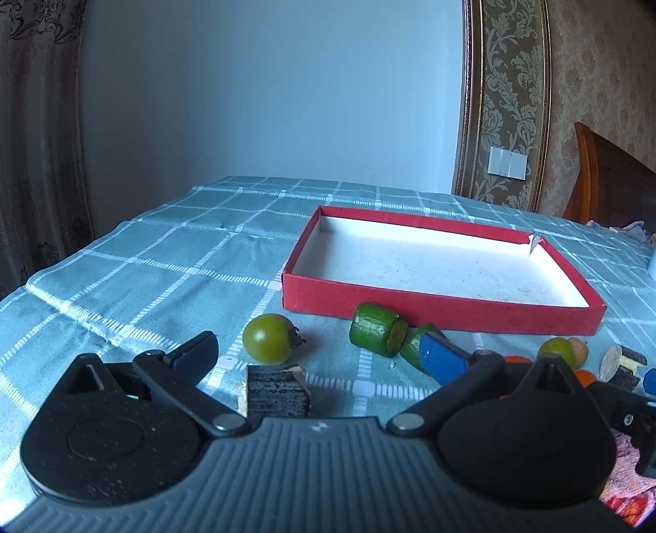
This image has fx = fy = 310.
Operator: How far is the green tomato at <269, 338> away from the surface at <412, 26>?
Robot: That's roughly 976 mm.
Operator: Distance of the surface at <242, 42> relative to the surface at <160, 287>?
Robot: Around 802 mm, point to point.
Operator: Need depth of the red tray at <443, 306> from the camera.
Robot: It's roughly 211 mm from the lens.
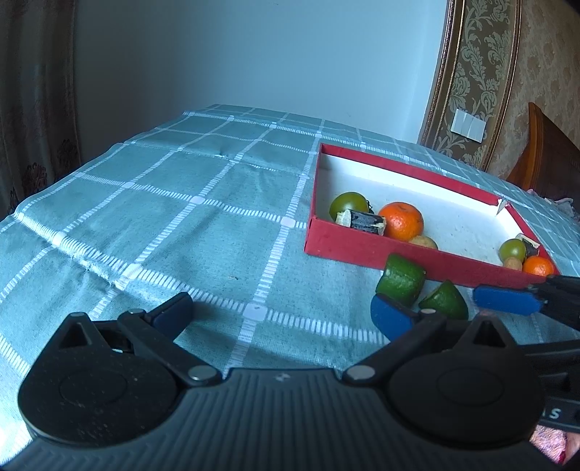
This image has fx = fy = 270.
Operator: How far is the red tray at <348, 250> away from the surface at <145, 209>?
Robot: That's roughly 180 mm.
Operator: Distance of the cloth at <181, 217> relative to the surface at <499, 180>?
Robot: Around 795 mm, point to point.
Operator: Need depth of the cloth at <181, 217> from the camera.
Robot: It's roughly 224 mm from the lens.
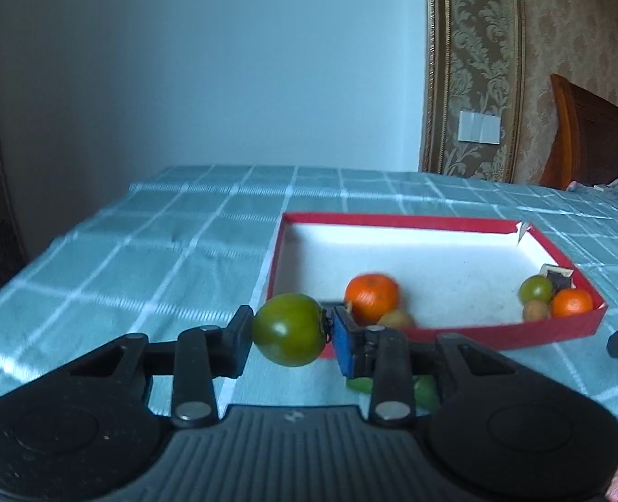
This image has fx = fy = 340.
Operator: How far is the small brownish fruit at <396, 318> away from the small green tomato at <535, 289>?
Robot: That's roughly 153 mm.
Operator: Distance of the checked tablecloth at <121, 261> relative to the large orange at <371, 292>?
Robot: Around 263 mm, point to point.
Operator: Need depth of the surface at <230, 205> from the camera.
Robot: It's roughly 491 mm from the lens.
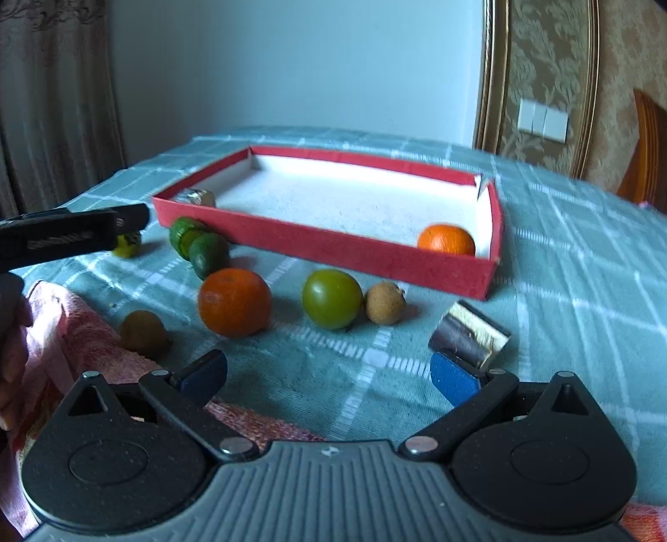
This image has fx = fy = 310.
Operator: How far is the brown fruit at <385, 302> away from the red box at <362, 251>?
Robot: That's roughly 52 mm.
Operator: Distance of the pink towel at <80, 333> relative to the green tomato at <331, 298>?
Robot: Around 162 mm, point to point.
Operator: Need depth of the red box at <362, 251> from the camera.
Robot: It's roughly 218 mm from the lens.
